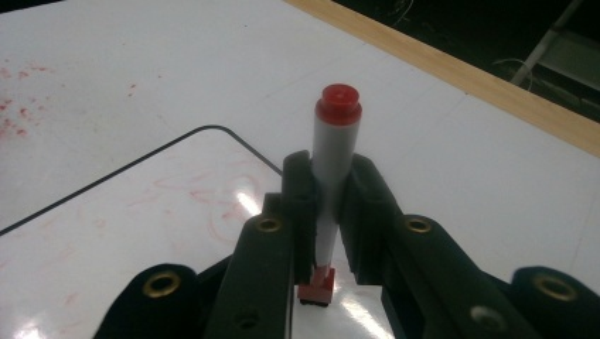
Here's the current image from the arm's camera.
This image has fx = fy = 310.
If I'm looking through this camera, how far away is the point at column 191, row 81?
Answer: 26.9 centimetres.
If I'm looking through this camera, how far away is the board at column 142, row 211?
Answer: 17.8 centimetres.
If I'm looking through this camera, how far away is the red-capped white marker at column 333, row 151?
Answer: 8.3 centimetres.
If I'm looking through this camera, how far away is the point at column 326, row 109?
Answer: 7.6 centimetres.
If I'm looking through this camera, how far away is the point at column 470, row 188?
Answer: 21.7 centimetres.
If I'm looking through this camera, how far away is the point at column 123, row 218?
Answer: 17.5 centimetres.
